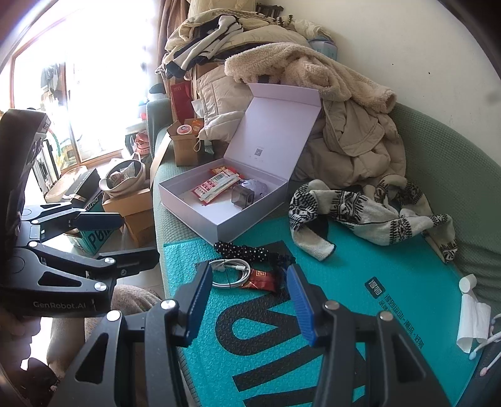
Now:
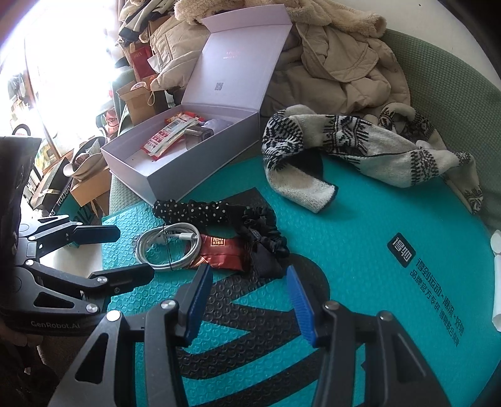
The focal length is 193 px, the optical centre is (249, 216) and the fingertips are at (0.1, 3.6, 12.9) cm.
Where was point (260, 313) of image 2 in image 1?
[284, 316]
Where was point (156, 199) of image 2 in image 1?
[218, 240]
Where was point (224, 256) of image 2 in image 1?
[265, 282]
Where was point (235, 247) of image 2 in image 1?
[271, 277]
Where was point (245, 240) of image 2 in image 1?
[277, 273]
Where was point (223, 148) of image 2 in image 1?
[262, 208]
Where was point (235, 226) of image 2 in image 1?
[271, 265]
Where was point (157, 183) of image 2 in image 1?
[221, 230]
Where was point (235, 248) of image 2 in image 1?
[271, 277]
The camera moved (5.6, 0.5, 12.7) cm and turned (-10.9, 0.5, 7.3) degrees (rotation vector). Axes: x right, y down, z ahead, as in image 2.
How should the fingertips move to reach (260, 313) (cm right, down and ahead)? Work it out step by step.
Match in image 1: (284, 316)
Lens distortion: too large to triangulate
Estimated depth ≈ 15.7 cm
Right of the camera ≈ 1.1 cm
Down from the camera ≈ 8.6 cm
Offset = (right, down, depth) − fingertips = (1.1, 8.6, 15.7) − (0.1, 3.6, 12.9) = (1.0, 5.0, 2.8) cm
If I closed now, would that point be between the fingertips? no
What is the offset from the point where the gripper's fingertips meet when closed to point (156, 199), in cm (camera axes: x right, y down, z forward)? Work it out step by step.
Match in image 1: (218, 240)
Lens distortion: too large to triangulate
Estimated depth ≈ 21.7 cm
Right of the camera ≈ -11.4 cm
Down from the camera ≈ -2.1 cm
Offset = (right, down, depth) − fingertips = (-11.4, -2.1, 21.7) − (0.1, 3.6, 12.9) = (-11.5, -5.7, 8.8) cm
If I closed now, would that point be between the fingertips? no
